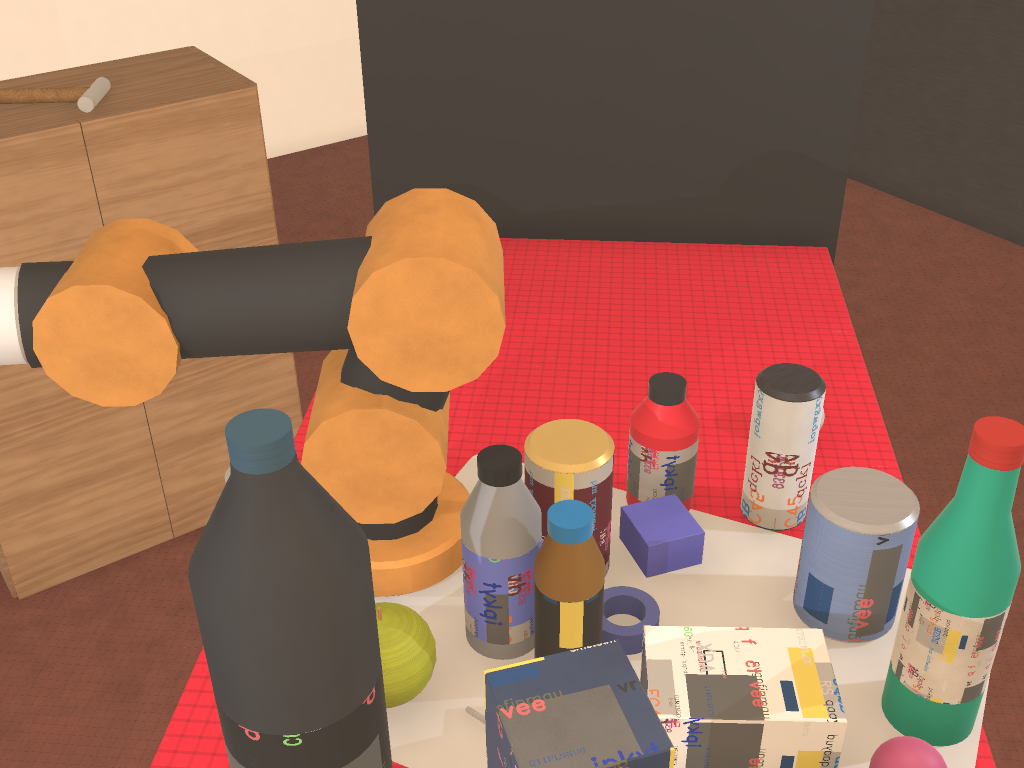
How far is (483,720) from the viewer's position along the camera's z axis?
0.760 m

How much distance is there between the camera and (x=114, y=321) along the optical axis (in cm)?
81.0

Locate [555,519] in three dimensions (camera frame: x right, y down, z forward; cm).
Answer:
(2.8, 8.7, 72.7)

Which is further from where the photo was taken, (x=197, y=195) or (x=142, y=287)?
(x=197, y=195)

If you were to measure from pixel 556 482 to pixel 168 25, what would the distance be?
3430 mm

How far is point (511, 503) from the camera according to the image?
2.457ft

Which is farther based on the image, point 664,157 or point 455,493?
point 664,157

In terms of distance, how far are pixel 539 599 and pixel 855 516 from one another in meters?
0.222

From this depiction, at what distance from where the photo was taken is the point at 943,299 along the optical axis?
10.520 ft

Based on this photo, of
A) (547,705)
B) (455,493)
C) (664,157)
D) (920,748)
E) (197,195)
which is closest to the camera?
(547,705)

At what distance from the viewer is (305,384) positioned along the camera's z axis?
2.871 meters

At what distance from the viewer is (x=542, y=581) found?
744 mm

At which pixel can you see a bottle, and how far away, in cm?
(568, 582), 73.4 cm

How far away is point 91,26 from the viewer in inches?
142.89

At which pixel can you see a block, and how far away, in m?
[661, 535], 0.873 m

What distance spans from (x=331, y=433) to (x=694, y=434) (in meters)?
0.295

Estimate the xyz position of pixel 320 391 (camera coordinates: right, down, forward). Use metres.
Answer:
(-0.143, 0.006, 0.844)

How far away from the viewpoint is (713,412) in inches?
42.27

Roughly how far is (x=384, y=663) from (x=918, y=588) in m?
0.341
